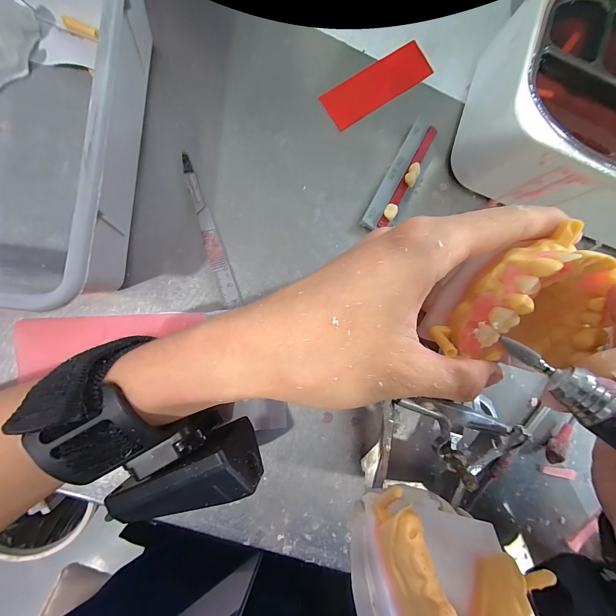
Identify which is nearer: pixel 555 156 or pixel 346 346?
pixel 346 346

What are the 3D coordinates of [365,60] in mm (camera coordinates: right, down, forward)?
(38, -167, 188)

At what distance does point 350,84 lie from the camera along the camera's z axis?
18.6cm

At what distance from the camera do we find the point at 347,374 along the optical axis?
10.0 cm

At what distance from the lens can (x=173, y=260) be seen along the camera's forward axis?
16.5 cm

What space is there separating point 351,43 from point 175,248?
18.0 cm

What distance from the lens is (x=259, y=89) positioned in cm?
17.8

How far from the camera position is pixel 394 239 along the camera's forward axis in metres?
0.10

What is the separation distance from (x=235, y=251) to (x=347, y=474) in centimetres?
15.7

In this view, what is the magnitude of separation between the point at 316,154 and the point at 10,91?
17.0 centimetres

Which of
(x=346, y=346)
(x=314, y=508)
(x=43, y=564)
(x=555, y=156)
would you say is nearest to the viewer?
(x=346, y=346)

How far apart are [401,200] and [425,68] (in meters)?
0.10

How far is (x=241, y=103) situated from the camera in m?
0.18

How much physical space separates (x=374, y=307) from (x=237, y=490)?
103 mm

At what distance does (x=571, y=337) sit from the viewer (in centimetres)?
12.0

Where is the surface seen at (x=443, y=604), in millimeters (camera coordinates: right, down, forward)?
(49, 108, 101)

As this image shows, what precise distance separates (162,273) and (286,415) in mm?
113

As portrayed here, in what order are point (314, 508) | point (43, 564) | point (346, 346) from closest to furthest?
point (346, 346)
point (314, 508)
point (43, 564)

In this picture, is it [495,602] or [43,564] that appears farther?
[43,564]

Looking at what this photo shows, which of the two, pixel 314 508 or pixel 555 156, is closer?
pixel 555 156

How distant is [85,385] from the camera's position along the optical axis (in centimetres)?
9.3

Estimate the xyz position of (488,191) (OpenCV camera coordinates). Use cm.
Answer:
(12.0, -7.8, 18.6)

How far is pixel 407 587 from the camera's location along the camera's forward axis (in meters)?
0.11
